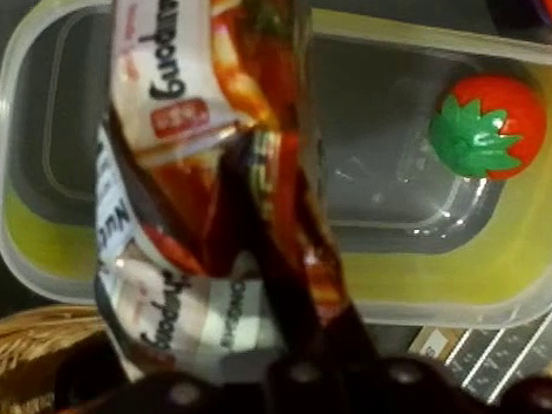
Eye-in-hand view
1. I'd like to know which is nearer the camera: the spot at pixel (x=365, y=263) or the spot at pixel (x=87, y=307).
the spot at pixel (x=87, y=307)
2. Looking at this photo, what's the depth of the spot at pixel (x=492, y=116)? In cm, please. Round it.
37 centimetres
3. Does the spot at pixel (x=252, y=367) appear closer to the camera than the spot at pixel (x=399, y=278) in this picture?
yep
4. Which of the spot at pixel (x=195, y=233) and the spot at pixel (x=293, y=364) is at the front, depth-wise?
the spot at pixel (x=293, y=364)
